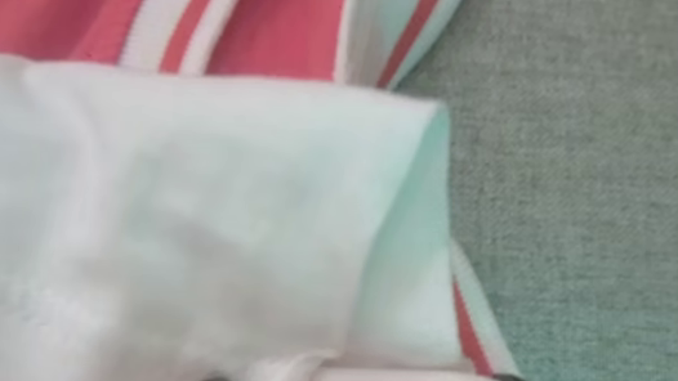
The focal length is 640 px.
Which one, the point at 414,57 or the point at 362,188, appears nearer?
the point at 362,188

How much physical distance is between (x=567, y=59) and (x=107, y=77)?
0.080m

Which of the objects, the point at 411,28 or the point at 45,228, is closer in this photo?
the point at 45,228

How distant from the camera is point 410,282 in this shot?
93mm

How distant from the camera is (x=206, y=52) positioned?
0.116 meters

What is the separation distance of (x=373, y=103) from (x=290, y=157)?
1.4 cm

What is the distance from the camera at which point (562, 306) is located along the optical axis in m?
0.105

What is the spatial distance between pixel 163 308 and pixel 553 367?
6.4cm

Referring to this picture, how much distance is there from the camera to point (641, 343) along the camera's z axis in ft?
0.335

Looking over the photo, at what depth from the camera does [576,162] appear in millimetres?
115

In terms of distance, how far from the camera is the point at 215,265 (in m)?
0.093

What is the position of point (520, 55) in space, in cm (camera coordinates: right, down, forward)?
(3.3, -2.4, 12.4)

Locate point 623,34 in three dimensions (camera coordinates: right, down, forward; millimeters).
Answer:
(52, -28, 126)

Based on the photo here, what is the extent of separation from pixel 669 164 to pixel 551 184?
0.071 ft

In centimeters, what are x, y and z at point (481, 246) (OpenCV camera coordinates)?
(2.4, 1.0, 11.0)

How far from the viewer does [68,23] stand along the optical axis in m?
0.125

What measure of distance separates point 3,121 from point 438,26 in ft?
0.249

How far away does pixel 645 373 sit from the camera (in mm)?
100

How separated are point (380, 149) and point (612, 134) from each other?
48mm

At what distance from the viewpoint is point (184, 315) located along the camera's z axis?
0.312 ft
